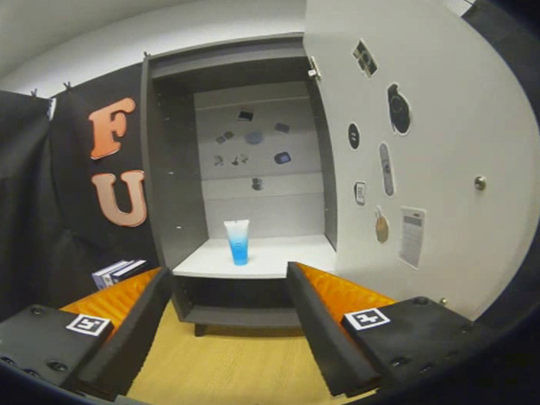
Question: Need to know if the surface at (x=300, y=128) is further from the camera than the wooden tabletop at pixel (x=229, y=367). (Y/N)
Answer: Y

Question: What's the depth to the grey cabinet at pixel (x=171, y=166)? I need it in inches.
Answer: ~23.2 in

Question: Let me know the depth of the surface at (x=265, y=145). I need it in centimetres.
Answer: ~74.3 cm

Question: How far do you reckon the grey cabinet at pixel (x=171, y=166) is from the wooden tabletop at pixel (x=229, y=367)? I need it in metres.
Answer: ~0.609 m

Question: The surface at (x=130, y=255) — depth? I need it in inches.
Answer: ~40.2 in

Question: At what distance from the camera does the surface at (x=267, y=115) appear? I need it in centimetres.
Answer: ~73.0 cm

